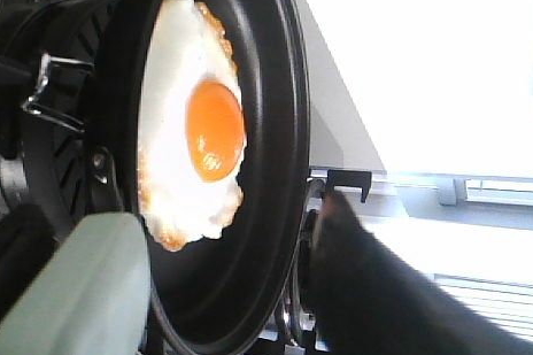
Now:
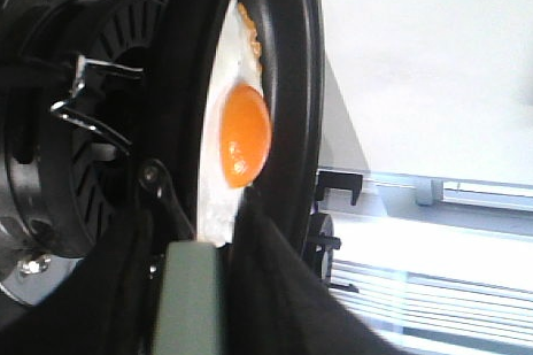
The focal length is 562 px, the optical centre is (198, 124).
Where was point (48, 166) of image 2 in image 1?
[32, 161]
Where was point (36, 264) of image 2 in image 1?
hidden
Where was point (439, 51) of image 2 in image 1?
[444, 45]
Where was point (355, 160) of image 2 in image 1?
[368, 159]
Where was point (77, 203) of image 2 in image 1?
[61, 196]
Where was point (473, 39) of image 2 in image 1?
[477, 31]
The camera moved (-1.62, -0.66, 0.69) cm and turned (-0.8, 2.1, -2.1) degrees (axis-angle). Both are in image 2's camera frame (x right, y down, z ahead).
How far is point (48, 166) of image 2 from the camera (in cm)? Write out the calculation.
In image 1: (32, 161)
Lens distortion: small
Corrected for the turn = (32, 161) rotated by (0.8, -2.1, 2.1) degrees = (8, 147)
Shift in x = 8 - 48 = -40 px
Pixels from centre = 8 - 198 = -190 px
Depth = (focal length * move right - pixels from centre * move ahead) / shift = (562 * (-1.62) - (-190) * 0.69) / (-40) = (-910.44 - (-131.1)) / (-40) = -779.34 / (-40) = 19.5 cm
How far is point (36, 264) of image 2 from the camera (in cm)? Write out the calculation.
In image 1: hidden, so can't triangulate
Depth: about 21.4 cm
